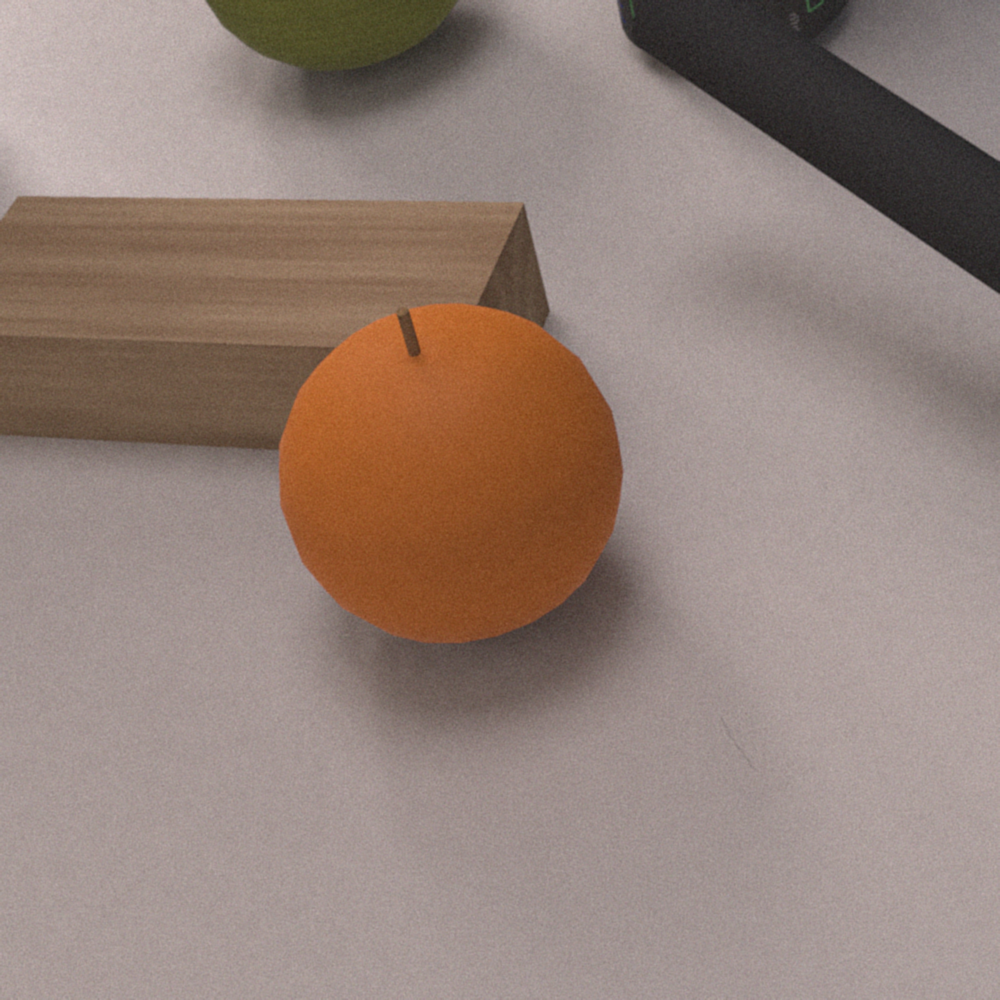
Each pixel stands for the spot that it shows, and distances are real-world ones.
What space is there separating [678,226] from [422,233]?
0.071 m

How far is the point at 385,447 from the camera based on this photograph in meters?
0.426

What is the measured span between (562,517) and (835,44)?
0.220 meters

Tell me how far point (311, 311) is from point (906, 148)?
13.5 cm

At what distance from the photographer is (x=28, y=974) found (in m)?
0.427

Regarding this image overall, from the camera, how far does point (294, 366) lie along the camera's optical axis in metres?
0.503

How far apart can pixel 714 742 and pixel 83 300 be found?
0.620 feet

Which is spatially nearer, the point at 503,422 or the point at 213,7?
the point at 503,422

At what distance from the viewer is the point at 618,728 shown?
442mm

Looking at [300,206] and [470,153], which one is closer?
[300,206]

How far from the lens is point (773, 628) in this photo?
1.485ft

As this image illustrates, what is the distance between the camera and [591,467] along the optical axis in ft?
1.435

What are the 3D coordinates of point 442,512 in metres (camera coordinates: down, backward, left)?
(0.002, -0.425, 0.011)

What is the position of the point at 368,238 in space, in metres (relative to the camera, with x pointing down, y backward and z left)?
(-0.060, -0.522, 0.030)

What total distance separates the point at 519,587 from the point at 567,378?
41 mm

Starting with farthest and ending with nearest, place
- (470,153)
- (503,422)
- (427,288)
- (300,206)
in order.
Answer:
(470,153) → (300,206) → (427,288) → (503,422)

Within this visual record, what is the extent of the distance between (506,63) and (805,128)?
17.1 centimetres

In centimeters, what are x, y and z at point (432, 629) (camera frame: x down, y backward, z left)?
(2.5, -44.2, 1.3)

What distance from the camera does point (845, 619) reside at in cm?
45.0

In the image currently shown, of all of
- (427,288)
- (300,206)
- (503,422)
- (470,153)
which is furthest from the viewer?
(470,153)

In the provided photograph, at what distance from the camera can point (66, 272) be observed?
537 millimetres

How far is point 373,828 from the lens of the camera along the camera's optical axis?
436 millimetres

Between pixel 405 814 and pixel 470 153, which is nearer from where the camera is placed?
pixel 405 814
